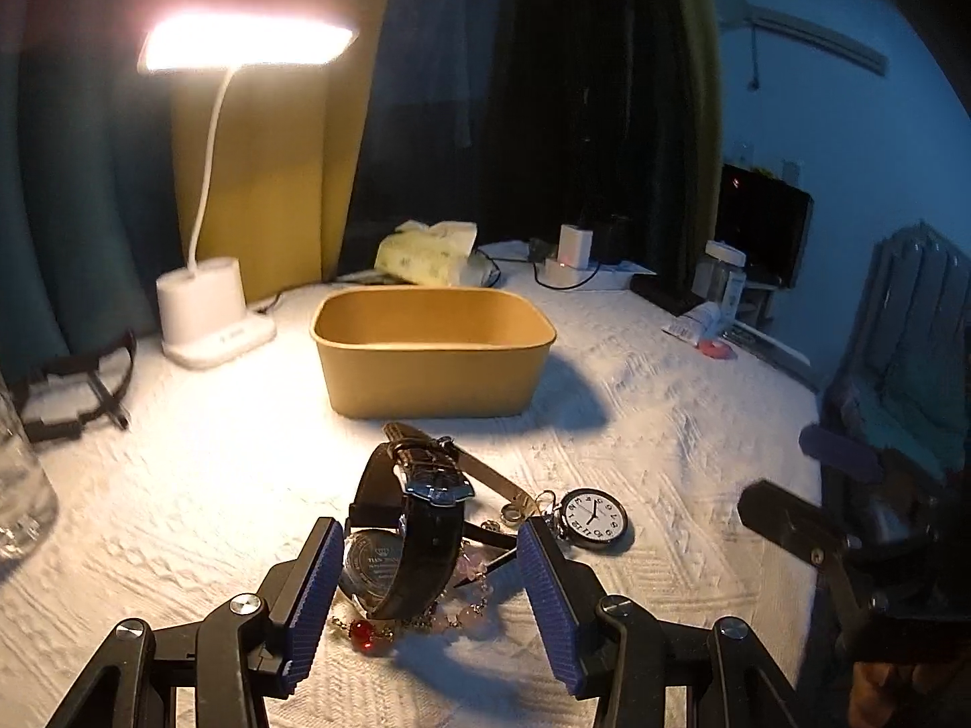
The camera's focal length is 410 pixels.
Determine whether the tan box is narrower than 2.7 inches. No.
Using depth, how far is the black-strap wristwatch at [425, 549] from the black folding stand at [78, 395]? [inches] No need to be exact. Approximately 14 inches.
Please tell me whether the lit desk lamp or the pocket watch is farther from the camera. The lit desk lamp.
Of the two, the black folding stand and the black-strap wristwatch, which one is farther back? The black folding stand.
